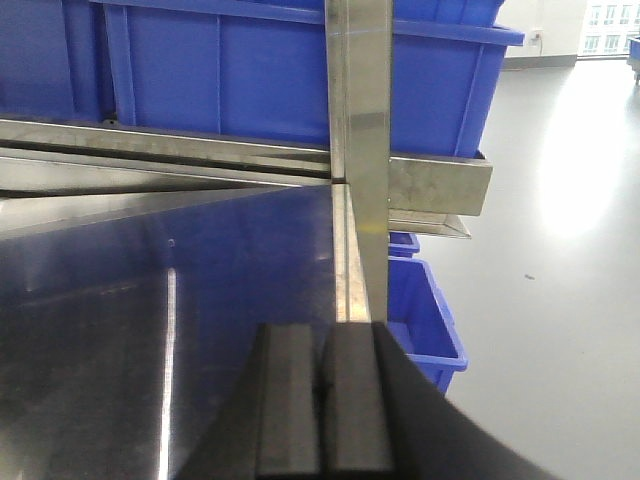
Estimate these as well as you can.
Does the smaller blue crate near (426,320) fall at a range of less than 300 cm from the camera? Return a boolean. True
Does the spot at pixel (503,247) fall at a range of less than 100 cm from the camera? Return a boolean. False
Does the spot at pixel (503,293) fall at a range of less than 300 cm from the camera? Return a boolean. True
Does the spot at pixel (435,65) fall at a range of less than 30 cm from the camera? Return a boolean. False
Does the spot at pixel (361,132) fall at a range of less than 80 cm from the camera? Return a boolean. True
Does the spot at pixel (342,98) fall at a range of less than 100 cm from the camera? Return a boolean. True
